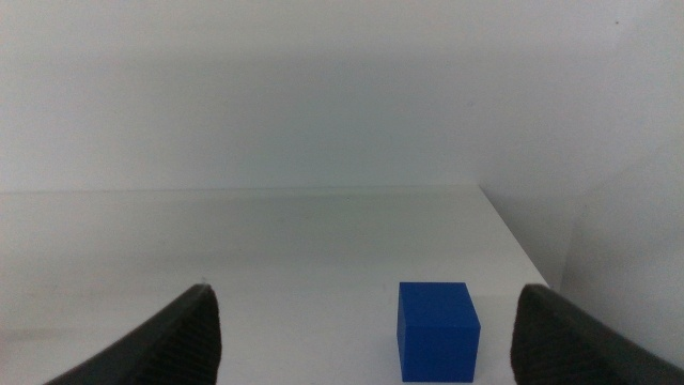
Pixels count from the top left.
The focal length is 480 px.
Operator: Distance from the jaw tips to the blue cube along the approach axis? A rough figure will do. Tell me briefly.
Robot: Approximately 6 in.
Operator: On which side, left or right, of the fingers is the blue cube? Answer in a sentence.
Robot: Pretty sure it's right.
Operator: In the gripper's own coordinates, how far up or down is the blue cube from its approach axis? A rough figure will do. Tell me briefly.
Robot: A correction of 5 in down.
